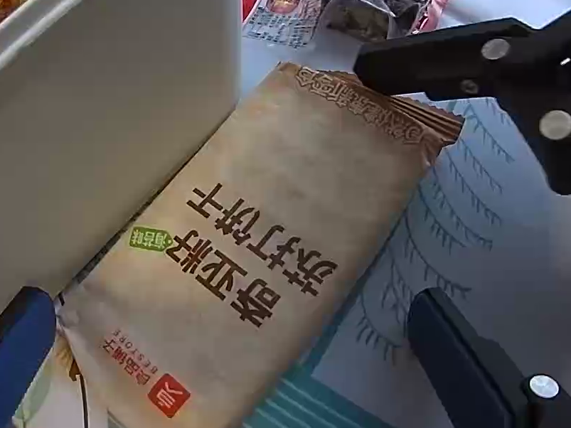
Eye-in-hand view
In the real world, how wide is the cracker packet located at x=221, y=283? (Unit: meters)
0.058 m
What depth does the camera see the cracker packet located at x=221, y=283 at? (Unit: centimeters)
11.1 cm
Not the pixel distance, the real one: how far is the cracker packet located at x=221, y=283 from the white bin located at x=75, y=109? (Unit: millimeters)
59 mm
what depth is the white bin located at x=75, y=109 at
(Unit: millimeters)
77 mm
